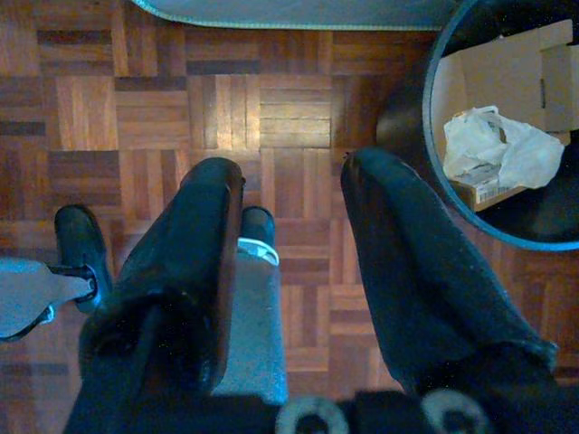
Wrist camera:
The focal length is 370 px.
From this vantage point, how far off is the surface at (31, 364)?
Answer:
About 66.6 centimeters.
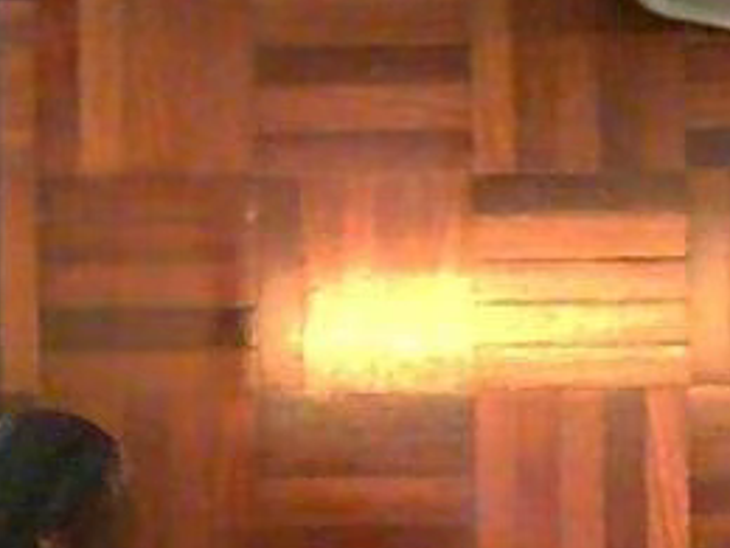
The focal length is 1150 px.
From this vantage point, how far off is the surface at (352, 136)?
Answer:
About 65.4 centimeters.
